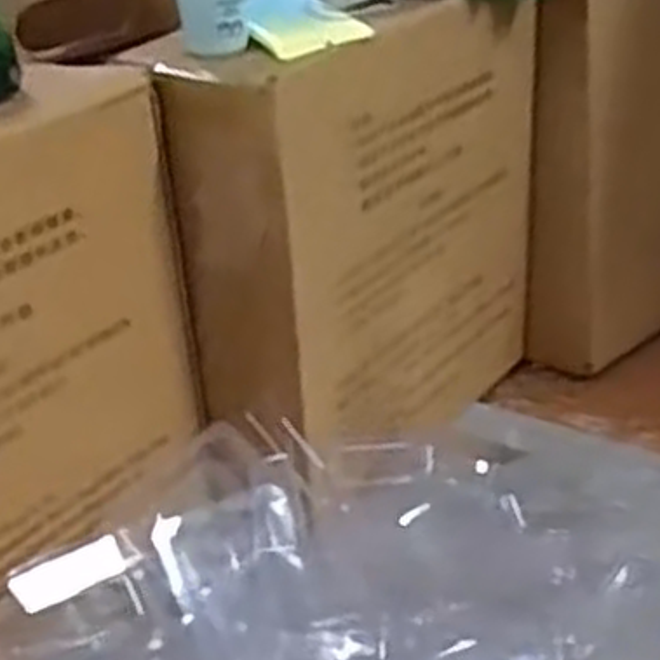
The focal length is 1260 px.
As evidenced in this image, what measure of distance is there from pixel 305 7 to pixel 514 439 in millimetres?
313

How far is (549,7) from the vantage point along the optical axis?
82.5 cm

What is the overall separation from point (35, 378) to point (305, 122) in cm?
18.3

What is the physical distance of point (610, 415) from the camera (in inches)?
34.36

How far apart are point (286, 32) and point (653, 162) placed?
0.356 metres

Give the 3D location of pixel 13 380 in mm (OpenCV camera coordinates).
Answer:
(-151, 24, 592)

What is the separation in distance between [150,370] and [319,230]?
0.117m

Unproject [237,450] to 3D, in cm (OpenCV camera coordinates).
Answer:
(-5.1, 6.7, 69.4)

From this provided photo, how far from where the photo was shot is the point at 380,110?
2.247 ft

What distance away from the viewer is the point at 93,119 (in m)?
0.607

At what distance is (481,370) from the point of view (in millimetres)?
884

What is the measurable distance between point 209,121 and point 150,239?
6.7cm

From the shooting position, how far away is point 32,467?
61.5cm

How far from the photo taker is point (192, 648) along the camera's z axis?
1.934 feet

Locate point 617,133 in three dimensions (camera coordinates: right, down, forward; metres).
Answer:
(0.193, -0.131, 0.871)

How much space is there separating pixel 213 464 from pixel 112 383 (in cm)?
9.1

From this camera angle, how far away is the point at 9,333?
583mm

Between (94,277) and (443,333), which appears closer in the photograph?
(94,277)

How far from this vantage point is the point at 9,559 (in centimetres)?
61.2
